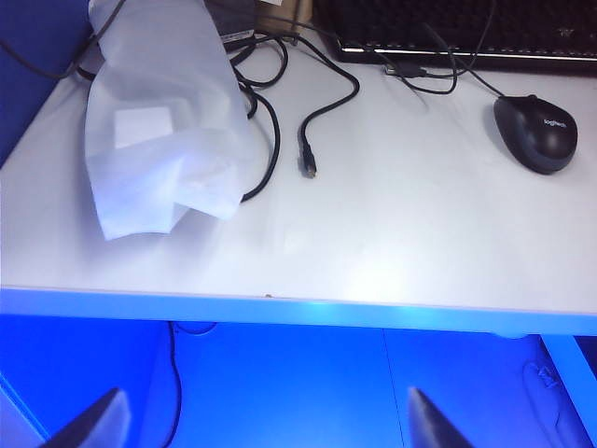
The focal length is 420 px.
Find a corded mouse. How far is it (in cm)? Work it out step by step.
Pixel: (535, 134)
Endpoints: (518, 160), (547, 102)
Size in the image = √((547 − 518)² + (160 − 102)²) = 65 px
Real size ≈ 6.0 cm
Depth = focal length × real size ÷ size in the image = 420 × 6.0 ÷ 65 = 38.8 cm
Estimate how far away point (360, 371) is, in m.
1.028
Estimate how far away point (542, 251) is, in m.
0.300
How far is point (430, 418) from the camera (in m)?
0.083
